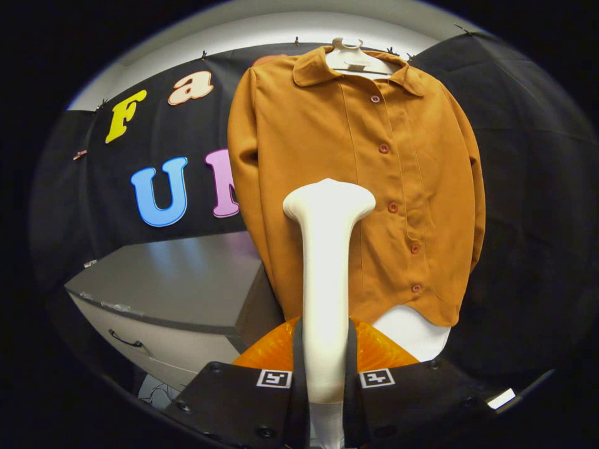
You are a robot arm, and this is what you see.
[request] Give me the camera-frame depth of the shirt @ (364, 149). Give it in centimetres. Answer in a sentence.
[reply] The shirt @ (364, 149) lies at roughly 26.6 centimetres from the camera.
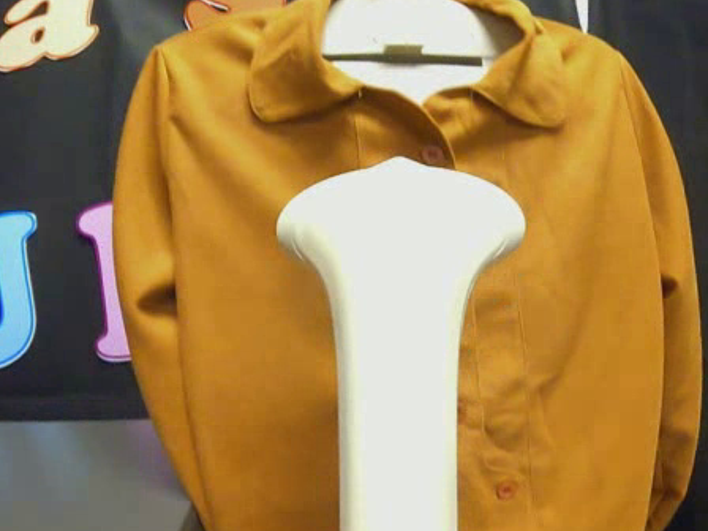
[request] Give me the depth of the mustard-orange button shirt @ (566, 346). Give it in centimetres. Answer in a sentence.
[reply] The mustard-orange button shirt @ (566, 346) lies at roughly 34.7 centimetres from the camera.
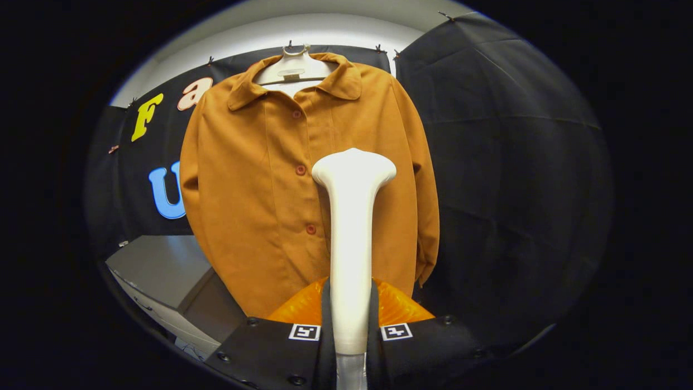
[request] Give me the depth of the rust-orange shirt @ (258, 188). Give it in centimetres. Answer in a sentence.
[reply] The rust-orange shirt @ (258, 188) lies at roughly 24.5 centimetres from the camera.
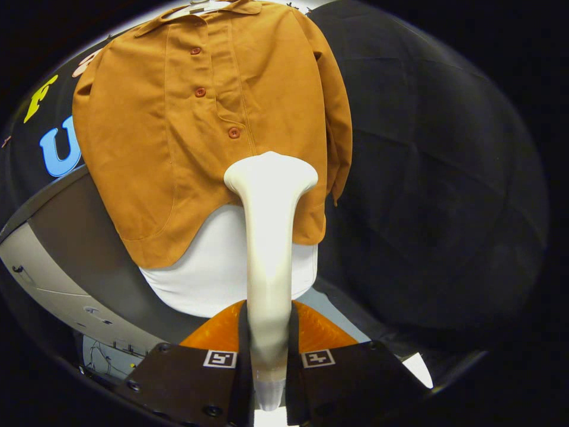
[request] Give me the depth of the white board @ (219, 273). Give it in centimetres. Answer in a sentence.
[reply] The white board @ (219, 273) lies at roughly 31.1 centimetres from the camera.
